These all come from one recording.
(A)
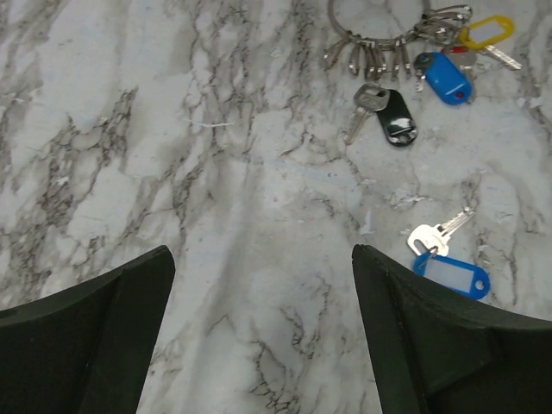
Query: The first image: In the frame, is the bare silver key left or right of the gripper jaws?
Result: Right.
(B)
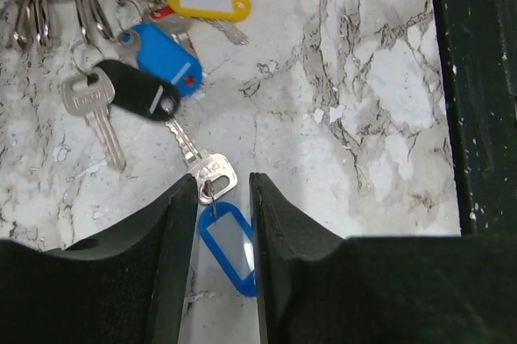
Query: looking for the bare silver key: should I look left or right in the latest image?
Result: Left.
